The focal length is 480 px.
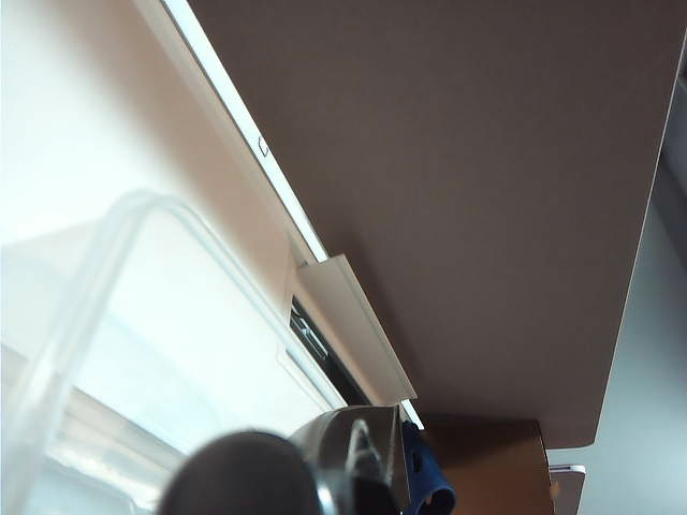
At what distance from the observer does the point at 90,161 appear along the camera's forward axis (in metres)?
0.236

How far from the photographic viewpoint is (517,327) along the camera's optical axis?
61.5cm

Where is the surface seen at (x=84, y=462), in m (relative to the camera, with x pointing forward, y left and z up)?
(0.202, 0.110, -0.084)

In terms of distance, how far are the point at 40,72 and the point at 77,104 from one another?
0.072 feet

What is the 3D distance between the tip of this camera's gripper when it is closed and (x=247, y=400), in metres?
0.150

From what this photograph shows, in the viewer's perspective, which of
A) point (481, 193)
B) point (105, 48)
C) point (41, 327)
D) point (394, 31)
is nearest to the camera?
point (41, 327)

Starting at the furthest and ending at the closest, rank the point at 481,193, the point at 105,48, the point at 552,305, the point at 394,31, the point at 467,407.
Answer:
1. the point at 467,407
2. the point at 552,305
3. the point at 481,193
4. the point at 394,31
5. the point at 105,48

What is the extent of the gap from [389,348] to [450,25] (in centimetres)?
39.0

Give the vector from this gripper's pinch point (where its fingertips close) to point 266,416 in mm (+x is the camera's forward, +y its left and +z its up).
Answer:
(163, 47, -39)

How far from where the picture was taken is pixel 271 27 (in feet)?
1.050

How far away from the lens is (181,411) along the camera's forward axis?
0.908 feet

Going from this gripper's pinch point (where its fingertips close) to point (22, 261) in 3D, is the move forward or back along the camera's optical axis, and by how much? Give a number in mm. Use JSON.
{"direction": "back", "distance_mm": 30}

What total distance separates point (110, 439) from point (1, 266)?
8.9cm

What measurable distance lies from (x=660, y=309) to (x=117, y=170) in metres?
3.762

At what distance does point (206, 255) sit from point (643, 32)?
321 mm

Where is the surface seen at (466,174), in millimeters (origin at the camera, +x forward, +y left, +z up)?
(416, -99, 73)

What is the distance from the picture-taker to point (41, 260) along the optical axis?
197mm

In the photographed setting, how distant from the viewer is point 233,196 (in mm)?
377

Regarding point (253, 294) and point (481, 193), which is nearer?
point (253, 294)

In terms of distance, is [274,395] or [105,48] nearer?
[105,48]

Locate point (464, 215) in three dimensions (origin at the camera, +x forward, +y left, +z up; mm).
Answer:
(459, -107, 42)

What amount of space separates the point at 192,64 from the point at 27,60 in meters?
0.149

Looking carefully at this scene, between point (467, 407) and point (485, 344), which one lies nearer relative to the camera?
point (485, 344)

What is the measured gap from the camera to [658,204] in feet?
12.154

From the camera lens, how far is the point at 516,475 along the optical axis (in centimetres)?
81.8

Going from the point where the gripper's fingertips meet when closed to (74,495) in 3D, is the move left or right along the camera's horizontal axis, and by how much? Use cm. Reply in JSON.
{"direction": "left", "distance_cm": 9.1}

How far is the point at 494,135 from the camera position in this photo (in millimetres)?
382
